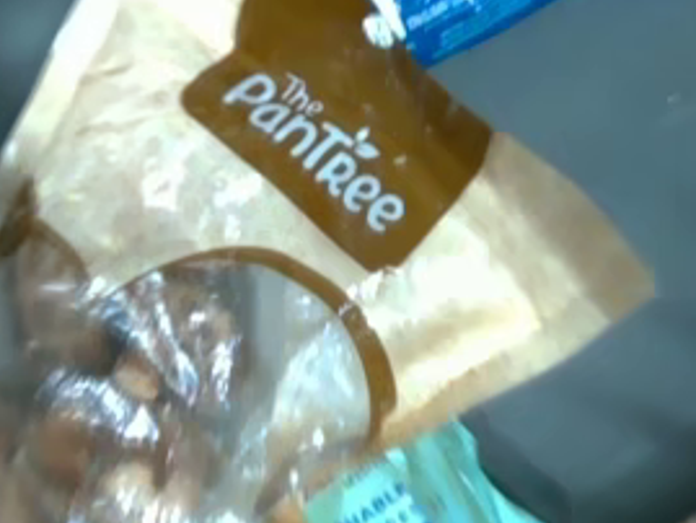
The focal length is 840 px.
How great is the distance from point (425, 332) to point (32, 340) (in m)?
0.100

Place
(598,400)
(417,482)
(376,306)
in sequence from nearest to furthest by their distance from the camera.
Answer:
(376,306)
(417,482)
(598,400)

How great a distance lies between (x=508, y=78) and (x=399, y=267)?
86 mm

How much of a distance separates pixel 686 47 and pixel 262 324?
0.513ft

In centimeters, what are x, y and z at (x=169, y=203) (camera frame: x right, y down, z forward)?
(-4.3, -1.4, 20.3)

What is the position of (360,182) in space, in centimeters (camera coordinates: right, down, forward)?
(0.3, -1.8, 19.5)

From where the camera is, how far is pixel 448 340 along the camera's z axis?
0.655 feet

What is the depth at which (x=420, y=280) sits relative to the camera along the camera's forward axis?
0.197m

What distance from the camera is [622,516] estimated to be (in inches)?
10.01

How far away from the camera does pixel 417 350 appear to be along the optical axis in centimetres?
19.9

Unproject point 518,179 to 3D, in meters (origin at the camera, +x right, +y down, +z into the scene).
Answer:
(0.040, -0.019, 0.200)

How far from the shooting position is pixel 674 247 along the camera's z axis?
26.0 cm

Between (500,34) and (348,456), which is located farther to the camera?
(500,34)

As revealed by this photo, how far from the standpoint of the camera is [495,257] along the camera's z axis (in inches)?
7.83

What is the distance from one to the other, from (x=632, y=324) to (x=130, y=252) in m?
0.152

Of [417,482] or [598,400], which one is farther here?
[598,400]

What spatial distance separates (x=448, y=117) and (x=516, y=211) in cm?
2.7

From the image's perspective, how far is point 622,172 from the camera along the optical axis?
25.7 cm

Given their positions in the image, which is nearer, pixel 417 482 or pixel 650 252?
pixel 417 482

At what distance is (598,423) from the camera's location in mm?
258

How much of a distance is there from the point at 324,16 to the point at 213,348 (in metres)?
0.083

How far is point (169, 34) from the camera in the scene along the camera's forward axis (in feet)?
0.676

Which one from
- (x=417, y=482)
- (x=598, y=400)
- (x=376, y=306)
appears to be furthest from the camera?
(x=598, y=400)
